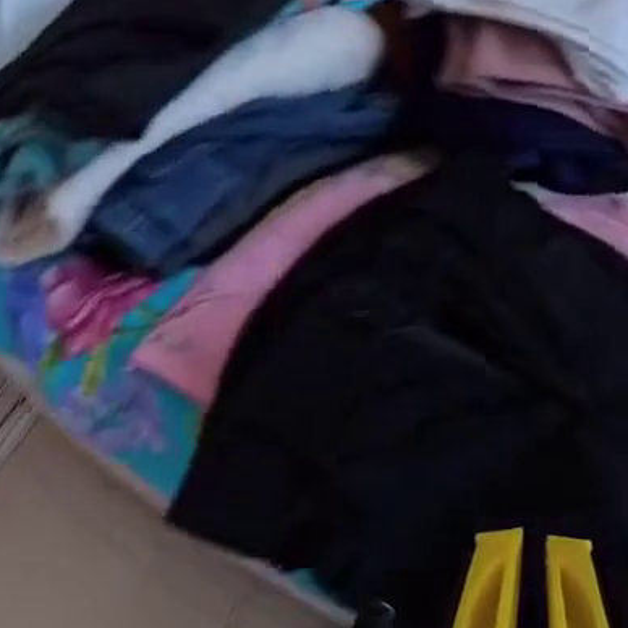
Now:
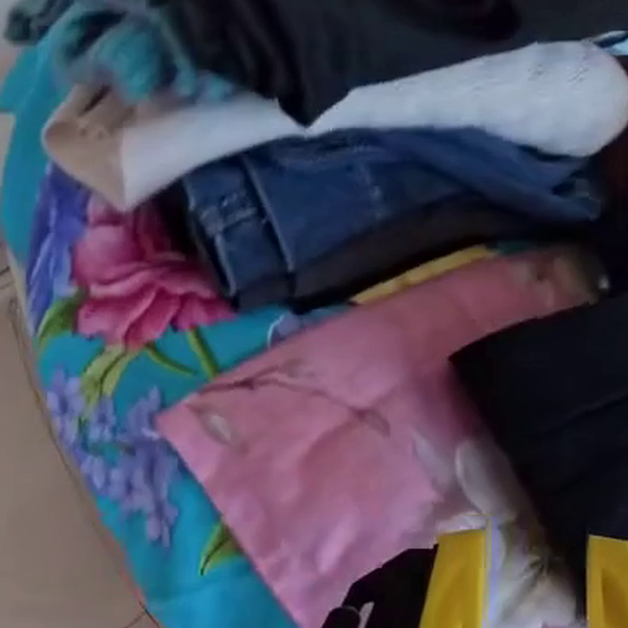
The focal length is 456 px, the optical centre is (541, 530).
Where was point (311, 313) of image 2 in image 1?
[212, 261]
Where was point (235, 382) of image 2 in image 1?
[175, 313]
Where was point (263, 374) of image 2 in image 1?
[191, 301]
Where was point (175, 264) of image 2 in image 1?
[113, 281]
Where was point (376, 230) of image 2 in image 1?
[235, 194]
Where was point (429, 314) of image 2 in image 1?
[292, 224]
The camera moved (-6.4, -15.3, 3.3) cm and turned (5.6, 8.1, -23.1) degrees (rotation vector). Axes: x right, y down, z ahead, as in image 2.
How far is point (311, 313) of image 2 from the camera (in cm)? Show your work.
In image 1: (212, 261)
Lens distortion: too large to triangulate
Estimated depth ≈ 21.8 cm
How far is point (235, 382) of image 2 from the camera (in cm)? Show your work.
In image 1: (175, 313)
Lens distortion: too large to triangulate
Estimated depth ≈ 18.5 cm
